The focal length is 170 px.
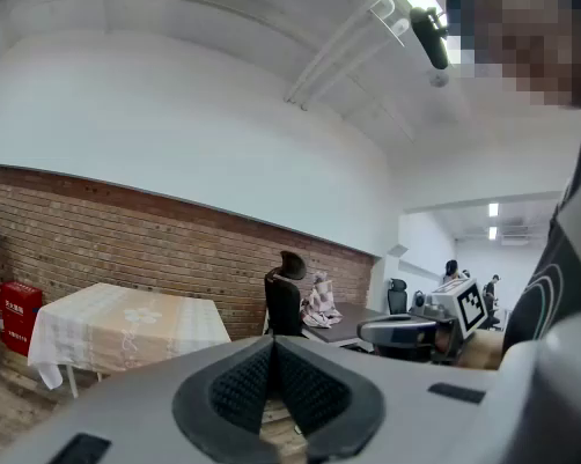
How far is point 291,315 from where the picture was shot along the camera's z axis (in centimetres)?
103.3

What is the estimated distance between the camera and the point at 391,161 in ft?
9.701

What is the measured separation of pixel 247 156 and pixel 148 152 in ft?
2.699

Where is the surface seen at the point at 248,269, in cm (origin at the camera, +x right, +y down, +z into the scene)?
(-39.0, 34.1, 154.5)

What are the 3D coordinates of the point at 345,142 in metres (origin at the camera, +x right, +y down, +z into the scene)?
(0.766, -1.240, 2.280)

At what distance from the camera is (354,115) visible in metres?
2.298

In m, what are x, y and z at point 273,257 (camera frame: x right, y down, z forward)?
(-0.165, 0.252, 1.698)

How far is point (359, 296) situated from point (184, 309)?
229.4 centimetres

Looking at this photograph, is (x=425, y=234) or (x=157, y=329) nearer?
(x=157, y=329)

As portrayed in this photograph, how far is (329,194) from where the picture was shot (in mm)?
1990

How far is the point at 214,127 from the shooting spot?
135.8 centimetres

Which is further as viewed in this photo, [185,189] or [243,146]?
[243,146]

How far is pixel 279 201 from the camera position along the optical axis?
5.356 feet

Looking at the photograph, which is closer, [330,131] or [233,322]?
[233,322]

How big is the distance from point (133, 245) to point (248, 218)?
986 mm

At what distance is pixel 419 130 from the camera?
7.963ft

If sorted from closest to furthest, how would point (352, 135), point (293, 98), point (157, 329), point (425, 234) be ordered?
point (157, 329) < point (293, 98) < point (352, 135) < point (425, 234)

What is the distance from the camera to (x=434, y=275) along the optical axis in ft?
12.382

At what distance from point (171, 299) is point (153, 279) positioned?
0.333 metres

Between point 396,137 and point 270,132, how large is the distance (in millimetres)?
2257

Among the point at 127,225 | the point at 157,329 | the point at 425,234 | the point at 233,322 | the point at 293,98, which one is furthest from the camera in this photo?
the point at 425,234

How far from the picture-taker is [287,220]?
1.662 metres

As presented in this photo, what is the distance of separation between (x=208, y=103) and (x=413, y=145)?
3231 millimetres
